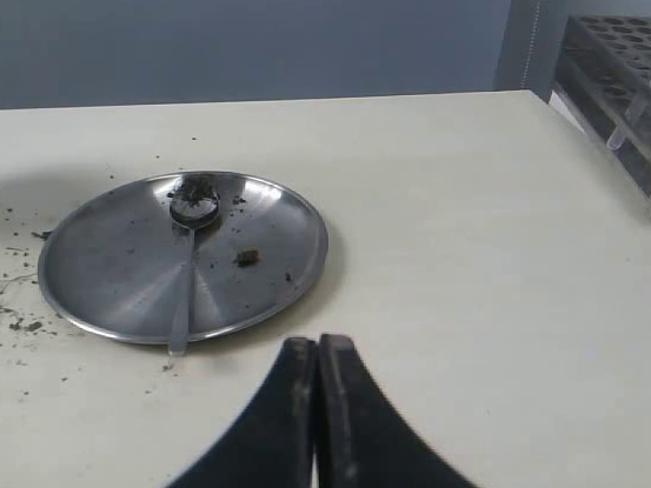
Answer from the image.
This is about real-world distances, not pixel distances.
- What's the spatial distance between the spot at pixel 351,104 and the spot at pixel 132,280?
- The distance of the spot at pixel 351,104 from the spot at pixel 132,280 is about 14.5 inches.
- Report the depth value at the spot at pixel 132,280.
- The spot at pixel 132,280 sits 16.2 inches from the camera.
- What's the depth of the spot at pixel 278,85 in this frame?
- From the lens, the spot at pixel 278,85 is about 36.2 inches away.
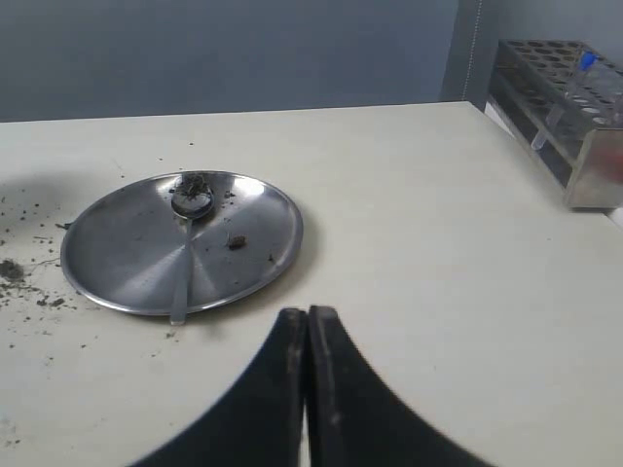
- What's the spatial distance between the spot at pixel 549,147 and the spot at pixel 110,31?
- The distance of the spot at pixel 549,147 from the spot at pixel 110,31 is about 27.3 inches.
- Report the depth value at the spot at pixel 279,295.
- The spot at pixel 279,295 sits 15.2 inches from the camera.
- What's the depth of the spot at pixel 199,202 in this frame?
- From the lens, the spot at pixel 199,202 is about 18.2 inches away.
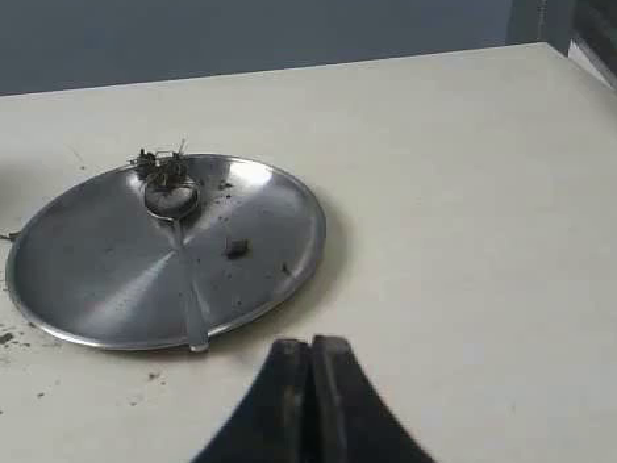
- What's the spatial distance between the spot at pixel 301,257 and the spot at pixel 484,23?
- The distance of the spot at pixel 301,257 from the spot at pixel 484,23 is about 28.9 inches.
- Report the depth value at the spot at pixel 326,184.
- The spot at pixel 326,184 sits 19.6 inches from the camera.
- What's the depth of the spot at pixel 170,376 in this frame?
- From the lens, the spot at pixel 170,376 is about 13.8 inches away.
